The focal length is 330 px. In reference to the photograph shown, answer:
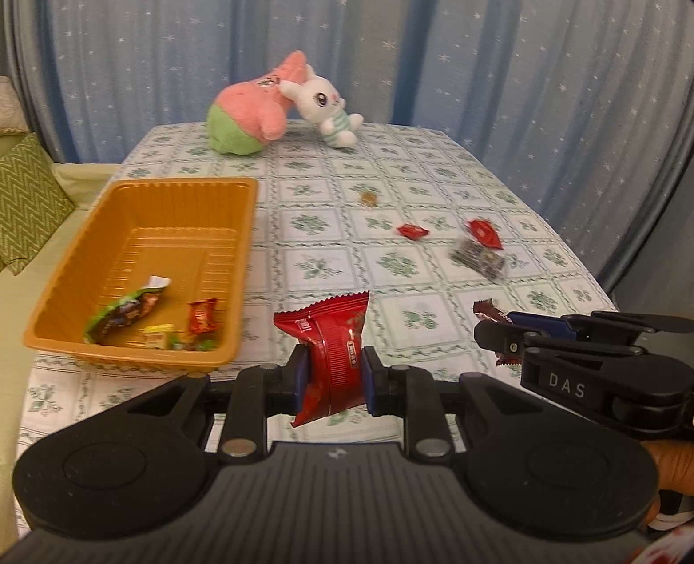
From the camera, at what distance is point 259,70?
32.46 inches

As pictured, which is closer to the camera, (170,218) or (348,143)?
(170,218)

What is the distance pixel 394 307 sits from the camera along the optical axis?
374mm

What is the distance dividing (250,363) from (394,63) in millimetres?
785

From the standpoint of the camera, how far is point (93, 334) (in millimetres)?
246

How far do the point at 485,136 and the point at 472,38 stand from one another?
1.102ft

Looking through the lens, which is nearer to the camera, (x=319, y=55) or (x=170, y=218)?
(x=170, y=218)

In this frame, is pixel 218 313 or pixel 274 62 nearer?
pixel 218 313

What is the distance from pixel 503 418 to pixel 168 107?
1.139 metres

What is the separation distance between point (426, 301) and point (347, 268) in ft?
0.345

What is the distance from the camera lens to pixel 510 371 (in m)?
0.327

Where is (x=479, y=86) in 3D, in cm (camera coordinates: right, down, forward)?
(40.8, -58.6, 82.0)

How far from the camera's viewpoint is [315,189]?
0.523m

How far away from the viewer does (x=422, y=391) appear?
0.285ft

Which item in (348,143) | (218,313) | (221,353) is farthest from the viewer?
(348,143)

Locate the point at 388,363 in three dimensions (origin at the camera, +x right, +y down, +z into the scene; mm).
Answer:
(41, 81, 320)

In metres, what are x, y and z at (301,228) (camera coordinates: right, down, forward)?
(-0.063, -0.074, 0.453)

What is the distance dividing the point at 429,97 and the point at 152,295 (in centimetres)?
89.4

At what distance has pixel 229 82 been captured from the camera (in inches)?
32.78

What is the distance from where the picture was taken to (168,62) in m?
0.729

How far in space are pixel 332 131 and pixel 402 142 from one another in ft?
0.709

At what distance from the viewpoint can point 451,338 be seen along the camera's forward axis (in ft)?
1.157

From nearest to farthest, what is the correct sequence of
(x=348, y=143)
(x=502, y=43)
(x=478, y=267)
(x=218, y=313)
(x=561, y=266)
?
1. (x=218, y=313)
2. (x=478, y=267)
3. (x=561, y=266)
4. (x=348, y=143)
5. (x=502, y=43)
